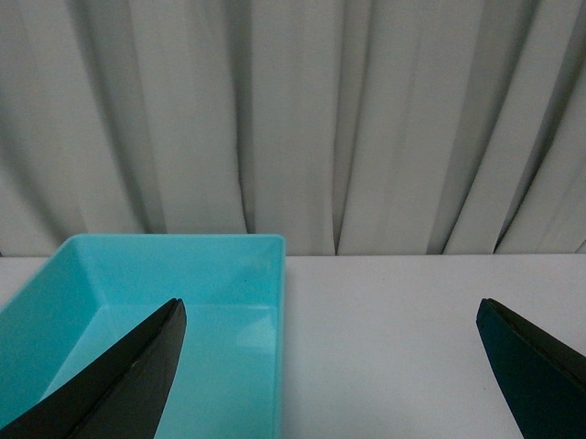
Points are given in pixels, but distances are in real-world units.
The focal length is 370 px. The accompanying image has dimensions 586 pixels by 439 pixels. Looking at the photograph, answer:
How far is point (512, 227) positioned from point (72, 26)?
0.598 metres

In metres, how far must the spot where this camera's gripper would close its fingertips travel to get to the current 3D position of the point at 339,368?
0.317

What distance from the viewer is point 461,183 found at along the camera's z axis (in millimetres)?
496

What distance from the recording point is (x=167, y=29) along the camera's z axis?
366mm

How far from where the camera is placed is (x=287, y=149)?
448mm

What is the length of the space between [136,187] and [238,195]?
0.140 m

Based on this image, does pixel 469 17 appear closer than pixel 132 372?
No

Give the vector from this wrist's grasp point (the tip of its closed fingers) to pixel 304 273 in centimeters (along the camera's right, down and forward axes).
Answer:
(0.8, 4.8, 41.4)

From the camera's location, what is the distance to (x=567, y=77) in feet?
1.352

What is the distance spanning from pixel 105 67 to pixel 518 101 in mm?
468

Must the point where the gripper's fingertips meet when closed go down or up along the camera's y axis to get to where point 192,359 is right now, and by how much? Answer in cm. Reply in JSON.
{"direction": "down", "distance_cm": 12.2}

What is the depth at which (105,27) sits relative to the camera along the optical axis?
1.277 ft

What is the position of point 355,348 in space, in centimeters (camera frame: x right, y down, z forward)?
(7.1, 13.9, 40.9)

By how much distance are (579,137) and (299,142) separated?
0.338m

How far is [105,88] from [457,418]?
1.659 feet

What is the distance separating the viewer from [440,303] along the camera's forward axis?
0.470 metres

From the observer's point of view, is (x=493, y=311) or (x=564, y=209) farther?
(x=564, y=209)

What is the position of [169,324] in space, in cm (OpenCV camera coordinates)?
(-3.0, 2.4, 8.9)

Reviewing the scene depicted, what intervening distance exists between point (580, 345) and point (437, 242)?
209 mm

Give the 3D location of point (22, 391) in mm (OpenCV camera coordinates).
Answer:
(-241, 149, 324)

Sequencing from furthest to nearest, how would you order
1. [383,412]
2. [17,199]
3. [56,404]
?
[17,199] > [383,412] > [56,404]

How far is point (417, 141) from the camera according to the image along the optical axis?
443mm

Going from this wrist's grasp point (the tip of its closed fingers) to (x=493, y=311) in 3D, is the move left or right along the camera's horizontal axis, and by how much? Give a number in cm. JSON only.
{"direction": "right", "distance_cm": 4.3}

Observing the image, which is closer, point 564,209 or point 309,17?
point 309,17

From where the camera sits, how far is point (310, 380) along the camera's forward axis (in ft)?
1.226

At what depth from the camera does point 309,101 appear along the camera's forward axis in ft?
1.363

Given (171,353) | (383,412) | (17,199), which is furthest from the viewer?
(17,199)
